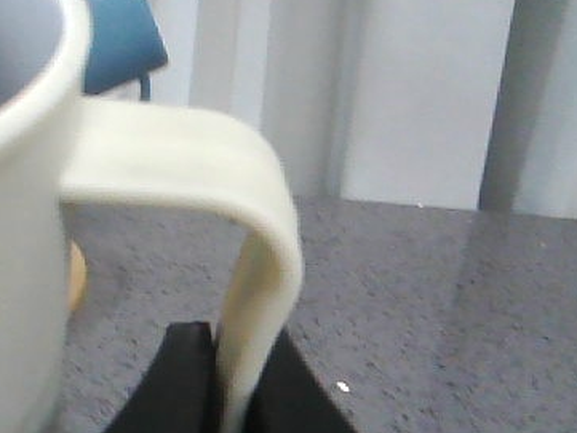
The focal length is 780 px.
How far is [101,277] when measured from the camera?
0.395m

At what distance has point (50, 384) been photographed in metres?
0.091

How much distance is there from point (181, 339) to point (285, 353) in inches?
0.57

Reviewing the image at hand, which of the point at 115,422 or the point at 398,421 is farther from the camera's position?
the point at 398,421

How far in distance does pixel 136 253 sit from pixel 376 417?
0.166m

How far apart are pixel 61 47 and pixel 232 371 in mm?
43

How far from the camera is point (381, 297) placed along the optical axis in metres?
0.413

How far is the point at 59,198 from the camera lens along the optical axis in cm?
7.2

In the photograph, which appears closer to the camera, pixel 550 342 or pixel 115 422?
pixel 115 422

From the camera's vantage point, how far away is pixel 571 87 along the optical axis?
20.59 inches

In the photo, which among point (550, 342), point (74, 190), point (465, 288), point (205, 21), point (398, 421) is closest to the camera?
point (74, 190)

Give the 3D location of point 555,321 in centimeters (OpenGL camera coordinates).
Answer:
(13.7, -5.4, -41.8)

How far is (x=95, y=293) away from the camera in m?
0.380

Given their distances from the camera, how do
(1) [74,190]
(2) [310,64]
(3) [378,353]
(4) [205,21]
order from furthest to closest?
(2) [310,64] → (4) [205,21] → (3) [378,353] → (1) [74,190]

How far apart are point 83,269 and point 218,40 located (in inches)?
7.09

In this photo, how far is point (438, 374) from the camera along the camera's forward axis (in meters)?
0.358

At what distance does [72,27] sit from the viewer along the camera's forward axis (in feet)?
0.245

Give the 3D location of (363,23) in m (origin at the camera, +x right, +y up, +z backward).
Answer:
(0.047, 0.122, -0.496)

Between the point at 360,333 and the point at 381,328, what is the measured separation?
0.013m

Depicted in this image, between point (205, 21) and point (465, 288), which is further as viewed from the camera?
point (205, 21)

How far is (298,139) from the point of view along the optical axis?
0.534 metres

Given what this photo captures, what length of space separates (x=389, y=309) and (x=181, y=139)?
337 millimetres

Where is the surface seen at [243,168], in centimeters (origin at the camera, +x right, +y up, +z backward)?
(-0.4, 0.5, -7.7)
